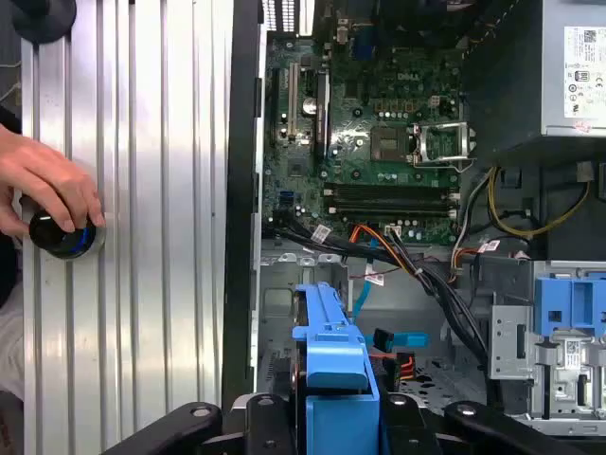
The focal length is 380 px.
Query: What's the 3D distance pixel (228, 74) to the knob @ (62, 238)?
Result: 27.6 centimetres
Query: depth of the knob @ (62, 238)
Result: 41.5 centimetres
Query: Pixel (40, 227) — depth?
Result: 41.5 centimetres
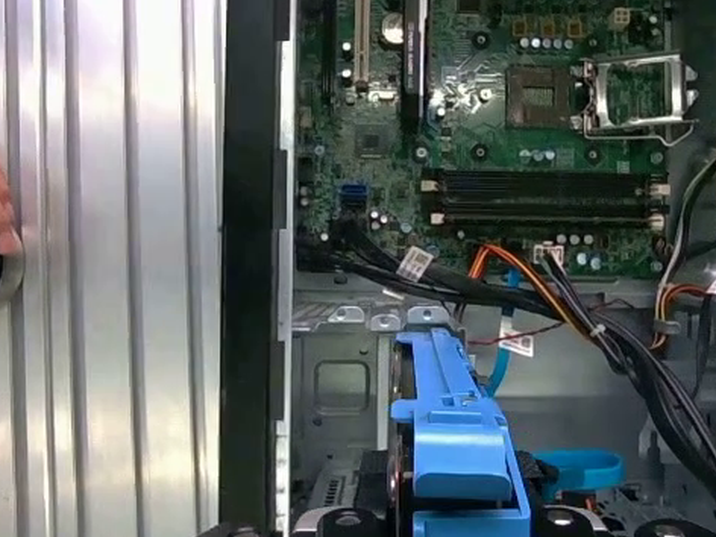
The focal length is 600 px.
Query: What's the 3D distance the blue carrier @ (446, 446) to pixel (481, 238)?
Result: 28.2 centimetres
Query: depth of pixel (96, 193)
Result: 42.3 centimetres
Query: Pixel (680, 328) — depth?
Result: 37.3 centimetres
